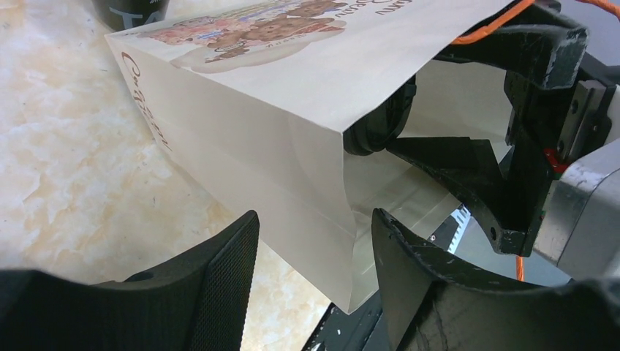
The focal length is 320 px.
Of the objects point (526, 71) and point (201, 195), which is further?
point (201, 195)

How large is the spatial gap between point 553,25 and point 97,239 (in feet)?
1.201

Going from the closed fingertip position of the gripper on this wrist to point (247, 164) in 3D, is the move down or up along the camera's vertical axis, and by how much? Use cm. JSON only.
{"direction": "up", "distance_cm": 2.6}

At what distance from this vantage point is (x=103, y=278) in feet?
0.948

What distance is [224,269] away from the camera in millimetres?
92

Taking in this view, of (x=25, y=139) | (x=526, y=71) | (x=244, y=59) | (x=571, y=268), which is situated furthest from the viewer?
(x=25, y=139)

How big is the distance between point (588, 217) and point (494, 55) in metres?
0.091

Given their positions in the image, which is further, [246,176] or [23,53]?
[23,53]

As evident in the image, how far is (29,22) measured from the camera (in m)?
0.303

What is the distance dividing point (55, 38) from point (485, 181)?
408 millimetres

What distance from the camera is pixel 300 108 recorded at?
11.7 cm

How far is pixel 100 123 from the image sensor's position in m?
0.313

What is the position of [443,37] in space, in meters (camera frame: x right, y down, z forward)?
(0.059, -0.064, 0.145)

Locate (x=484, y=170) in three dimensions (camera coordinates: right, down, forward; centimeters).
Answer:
(11.3, -0.3, 21.1)

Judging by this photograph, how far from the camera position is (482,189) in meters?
0.197

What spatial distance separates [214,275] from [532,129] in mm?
177

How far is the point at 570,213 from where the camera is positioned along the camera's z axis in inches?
3.88

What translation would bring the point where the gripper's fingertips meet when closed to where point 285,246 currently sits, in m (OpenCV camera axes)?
(-0.018, 0.024, 0.042)

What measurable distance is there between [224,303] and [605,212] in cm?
11.4

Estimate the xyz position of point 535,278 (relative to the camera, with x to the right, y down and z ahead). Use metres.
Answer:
(0.402, 0.189, 0.570)

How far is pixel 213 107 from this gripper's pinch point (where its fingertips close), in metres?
0.080

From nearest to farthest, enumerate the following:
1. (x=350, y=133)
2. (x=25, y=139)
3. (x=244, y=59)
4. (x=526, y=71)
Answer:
(x=526, y=71) → (x=244, y=59) → (x=350, y=133) → (x=25, y=139)

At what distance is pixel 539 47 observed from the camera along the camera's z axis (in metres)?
0.127

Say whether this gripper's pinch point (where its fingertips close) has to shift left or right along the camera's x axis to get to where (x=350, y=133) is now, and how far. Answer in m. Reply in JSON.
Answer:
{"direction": "right", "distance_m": 0.024}

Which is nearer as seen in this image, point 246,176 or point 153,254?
point 246,176

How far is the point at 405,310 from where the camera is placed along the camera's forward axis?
0.308ft

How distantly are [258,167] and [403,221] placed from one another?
0.368ft
